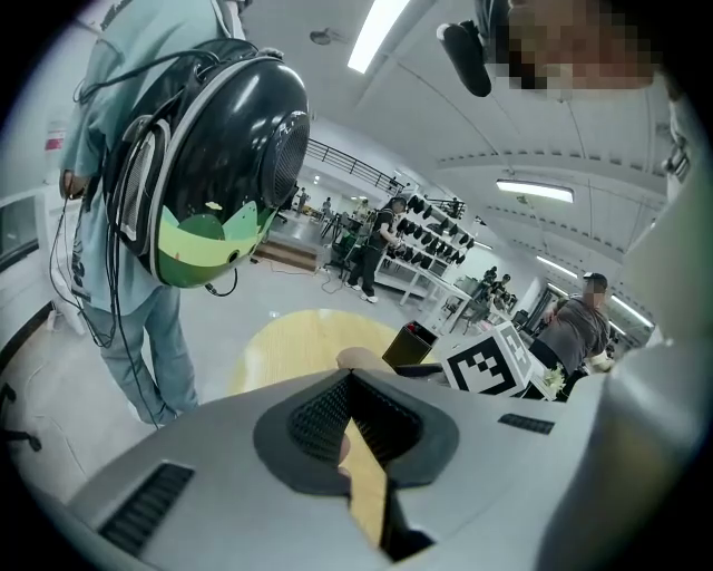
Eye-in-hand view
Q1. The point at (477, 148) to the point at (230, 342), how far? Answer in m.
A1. 3.84

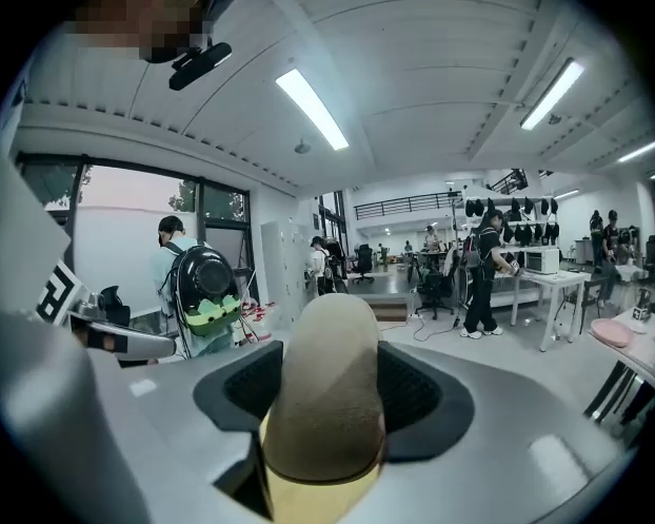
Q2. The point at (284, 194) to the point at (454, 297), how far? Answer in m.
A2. 3.99

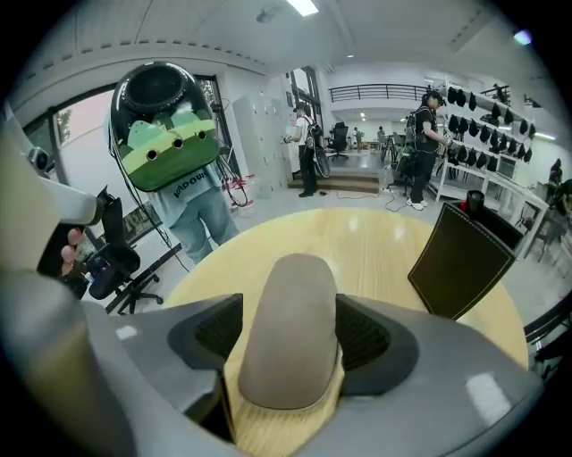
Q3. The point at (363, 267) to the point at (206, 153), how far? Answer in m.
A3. 0.50

